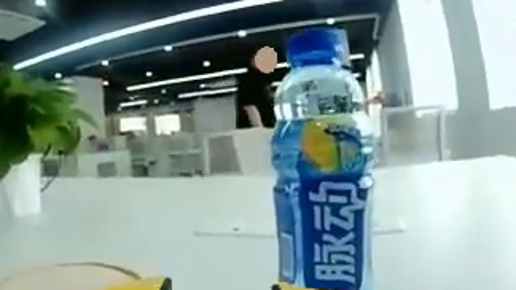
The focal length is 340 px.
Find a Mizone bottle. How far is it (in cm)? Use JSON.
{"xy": [324, 177], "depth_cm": 19.3}
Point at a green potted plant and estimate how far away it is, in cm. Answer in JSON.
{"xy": [8, 129], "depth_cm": 53.1}
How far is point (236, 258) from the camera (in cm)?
35.6
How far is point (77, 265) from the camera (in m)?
0.308
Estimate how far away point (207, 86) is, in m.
5.688
